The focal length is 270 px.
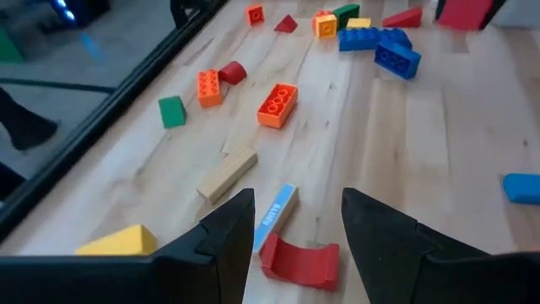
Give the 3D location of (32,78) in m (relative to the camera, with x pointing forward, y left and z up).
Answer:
(2.439, 2.165, 0.690)

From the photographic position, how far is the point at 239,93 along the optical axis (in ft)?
1.365

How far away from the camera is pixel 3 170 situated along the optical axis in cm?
121.7

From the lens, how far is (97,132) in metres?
0.389

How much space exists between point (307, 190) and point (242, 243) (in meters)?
0.215

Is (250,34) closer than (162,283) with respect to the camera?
No

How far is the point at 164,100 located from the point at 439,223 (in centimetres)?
35.9

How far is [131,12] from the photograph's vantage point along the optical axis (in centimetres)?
318.2

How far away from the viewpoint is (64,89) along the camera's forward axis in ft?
7.377

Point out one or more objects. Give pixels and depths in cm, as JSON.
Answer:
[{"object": "blue bar", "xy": [275, 216], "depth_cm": 24.8}, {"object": "red arched block", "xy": [300, 262], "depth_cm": 23.2}]

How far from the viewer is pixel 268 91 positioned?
1.344ft

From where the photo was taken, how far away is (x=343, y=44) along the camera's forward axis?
1.461 ft

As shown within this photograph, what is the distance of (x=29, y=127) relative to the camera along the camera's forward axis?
1.781 metres

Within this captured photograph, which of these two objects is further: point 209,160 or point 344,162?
point 209,160

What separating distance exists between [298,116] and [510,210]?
9.51 inches

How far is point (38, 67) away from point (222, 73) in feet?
10.244

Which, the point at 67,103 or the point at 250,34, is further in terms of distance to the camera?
the point at 67,103

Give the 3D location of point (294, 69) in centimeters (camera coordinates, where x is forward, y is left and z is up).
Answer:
(43.8, -3.5, 13.6)
